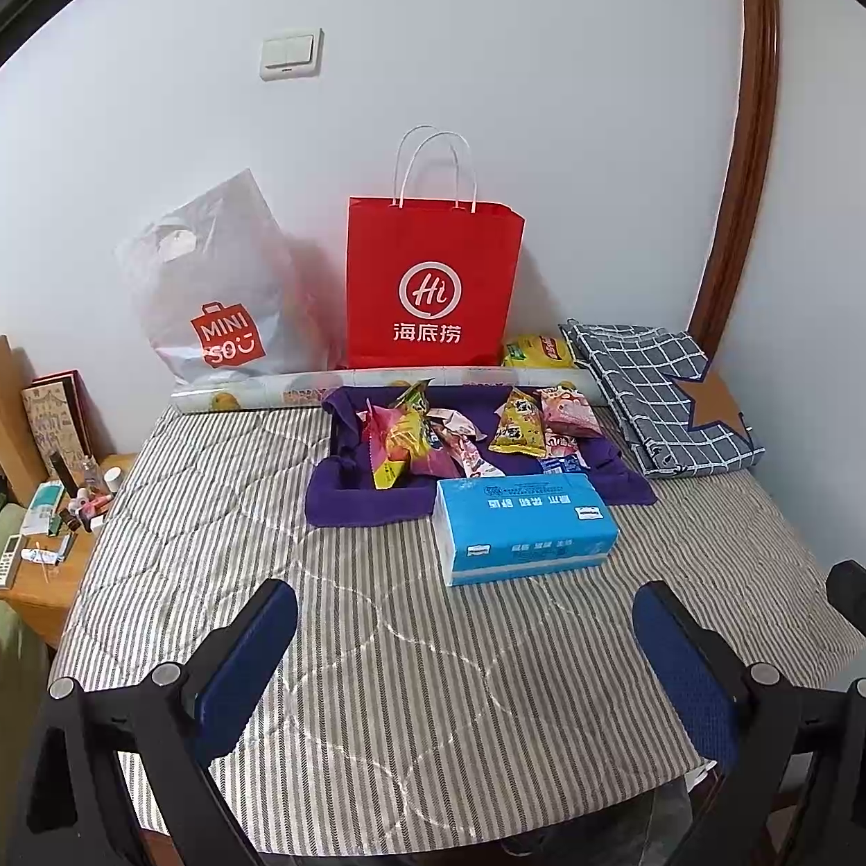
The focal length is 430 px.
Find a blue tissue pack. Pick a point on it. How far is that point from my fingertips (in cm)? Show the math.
Where the fingertips would meet: pixel (464, 575), depth ≈ 13.1 cm
Blue tissue pack: pixel (516, 526), depth ≈ 35.5 cm
Ahead = object depth - fingertip depth = 35.5 - 13.1 = 22.4 cm
Right of the fingertips ≈ 4.3 cm
Down from the fingertips ≈ 1.7 cm
Total distance = sqrt(ahead^2 + right^2 + down^2) = sqrt(22.4^2 + 4.3^2 + 1.7^2) = 22.9 cm
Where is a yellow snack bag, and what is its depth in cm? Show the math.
Position in the image: (520, 432)
Edge pixels: (517, 453), (525, 393)
Apparent size = sqrt((525 - 517)^2 + (453 - 393)^2) = 61 px
Real size ≈ 7.3 cm
Depth = focal length * real size / apparent size = 430 * 7.3 / 61 = 51.5 cm
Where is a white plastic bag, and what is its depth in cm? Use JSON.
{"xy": [223, 304], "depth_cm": 45.0}
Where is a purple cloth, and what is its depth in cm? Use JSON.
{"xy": [342, 498], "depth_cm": 39.2}
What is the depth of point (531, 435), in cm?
50.4
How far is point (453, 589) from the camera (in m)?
0.37
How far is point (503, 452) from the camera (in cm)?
52.1
